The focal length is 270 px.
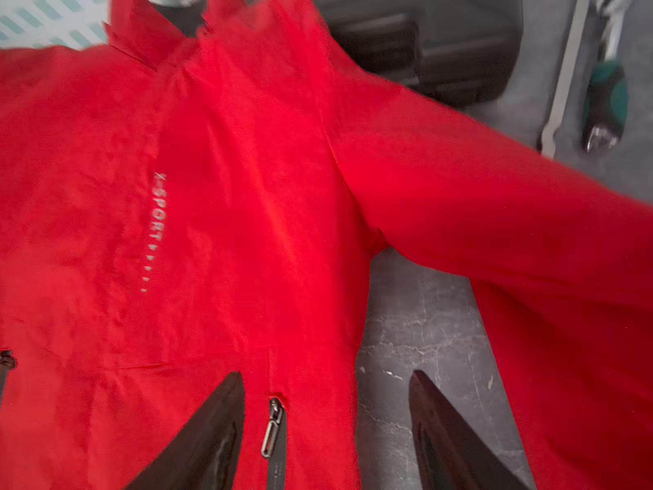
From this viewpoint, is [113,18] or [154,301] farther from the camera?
[113,18]

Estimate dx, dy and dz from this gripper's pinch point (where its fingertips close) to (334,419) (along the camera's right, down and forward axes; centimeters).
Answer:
(0.5, 5.9, 8.7)

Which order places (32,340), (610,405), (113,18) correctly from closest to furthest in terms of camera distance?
(610,405), (32,340), (113,18)

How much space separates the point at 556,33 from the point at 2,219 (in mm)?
549

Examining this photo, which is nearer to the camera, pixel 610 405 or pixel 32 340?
pixel 610 405

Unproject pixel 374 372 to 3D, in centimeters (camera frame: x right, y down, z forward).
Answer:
(3.7, 9.1, 21.3)

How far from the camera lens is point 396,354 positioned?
0.694 ft

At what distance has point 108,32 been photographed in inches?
11.92

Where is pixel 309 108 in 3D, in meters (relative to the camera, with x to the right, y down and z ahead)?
(-0.013, -0.093, 0.198)

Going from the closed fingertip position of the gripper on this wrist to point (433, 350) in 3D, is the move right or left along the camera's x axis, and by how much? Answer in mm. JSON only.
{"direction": "right", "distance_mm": 78}

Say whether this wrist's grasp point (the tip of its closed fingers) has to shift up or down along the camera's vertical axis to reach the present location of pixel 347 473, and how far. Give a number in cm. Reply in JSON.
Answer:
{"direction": "down", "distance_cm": 8.5}

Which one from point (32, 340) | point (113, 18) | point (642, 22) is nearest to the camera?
point (642, 22)

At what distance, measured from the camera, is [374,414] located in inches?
8.10

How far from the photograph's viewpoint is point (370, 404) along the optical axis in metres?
0.208

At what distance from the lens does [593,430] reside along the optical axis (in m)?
0.160

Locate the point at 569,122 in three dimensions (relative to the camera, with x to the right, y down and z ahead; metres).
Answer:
(0.189, -0.089, 0.211)

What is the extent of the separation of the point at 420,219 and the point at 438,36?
0.444ft

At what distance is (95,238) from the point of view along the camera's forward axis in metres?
0.241

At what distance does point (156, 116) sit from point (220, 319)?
0.195 m

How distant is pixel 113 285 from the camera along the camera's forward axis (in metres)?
0.231

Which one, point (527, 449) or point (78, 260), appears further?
point (78, 260)

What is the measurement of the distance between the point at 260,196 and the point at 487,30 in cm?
19.9

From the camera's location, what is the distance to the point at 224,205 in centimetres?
24.1

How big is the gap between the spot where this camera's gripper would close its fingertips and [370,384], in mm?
130

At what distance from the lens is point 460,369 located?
0.640ft

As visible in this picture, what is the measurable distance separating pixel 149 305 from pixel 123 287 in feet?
0.092

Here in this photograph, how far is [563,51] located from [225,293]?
1.119 feet
